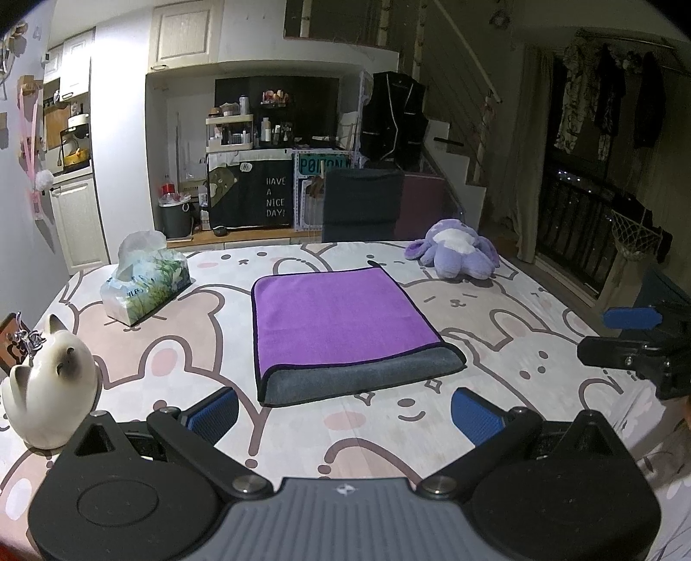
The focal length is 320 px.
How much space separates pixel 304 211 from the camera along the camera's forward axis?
2.219 metres

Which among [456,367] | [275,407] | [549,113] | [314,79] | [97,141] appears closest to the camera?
[275,407]

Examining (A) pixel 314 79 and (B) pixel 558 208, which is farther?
(B) pixel 558 208

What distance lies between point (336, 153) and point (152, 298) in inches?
75.42

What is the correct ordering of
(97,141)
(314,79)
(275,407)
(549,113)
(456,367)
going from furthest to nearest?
(549,113) > (314,79) > (97,141) > (456,367) > (275,407)

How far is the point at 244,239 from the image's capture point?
2.173 metres

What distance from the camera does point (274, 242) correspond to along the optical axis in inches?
88.11

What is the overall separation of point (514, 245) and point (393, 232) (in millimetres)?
1949

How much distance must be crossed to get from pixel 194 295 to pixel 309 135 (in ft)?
7.143

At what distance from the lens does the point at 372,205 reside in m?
1.432

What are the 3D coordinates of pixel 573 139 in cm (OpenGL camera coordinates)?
(160.5, 122.6, -157.6)

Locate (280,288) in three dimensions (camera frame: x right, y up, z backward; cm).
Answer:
(-12.4, 5.2, -61.5)

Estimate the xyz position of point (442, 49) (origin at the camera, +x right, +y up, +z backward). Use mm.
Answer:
(718, 1946, -1687)

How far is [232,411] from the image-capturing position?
0.435 feet

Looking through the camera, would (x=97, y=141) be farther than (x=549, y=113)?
No

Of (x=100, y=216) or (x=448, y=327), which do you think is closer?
(x=448, y=327)

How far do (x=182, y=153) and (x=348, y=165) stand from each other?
1332 millimetres

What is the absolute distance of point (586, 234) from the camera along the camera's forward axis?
2.243 metres

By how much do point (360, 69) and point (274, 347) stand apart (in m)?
2.113

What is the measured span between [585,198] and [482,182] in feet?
3.335

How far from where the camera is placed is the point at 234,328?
510 millimetres

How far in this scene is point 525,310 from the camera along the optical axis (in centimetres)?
62.6

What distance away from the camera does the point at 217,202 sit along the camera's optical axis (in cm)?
208.7
